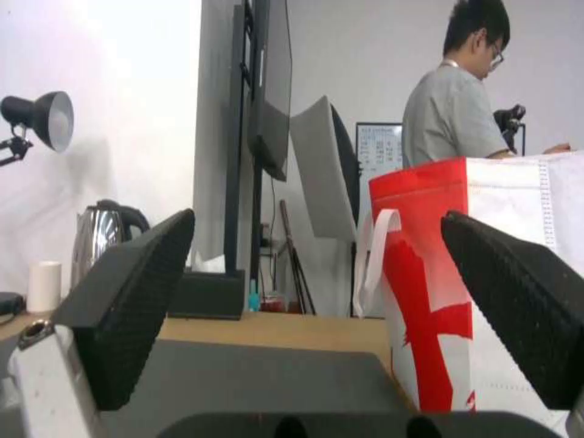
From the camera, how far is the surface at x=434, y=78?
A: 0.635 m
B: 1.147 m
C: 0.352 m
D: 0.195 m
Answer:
B
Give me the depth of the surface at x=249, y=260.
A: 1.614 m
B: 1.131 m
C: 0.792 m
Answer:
A
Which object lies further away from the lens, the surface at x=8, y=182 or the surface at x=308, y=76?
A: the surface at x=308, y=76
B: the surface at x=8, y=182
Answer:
A
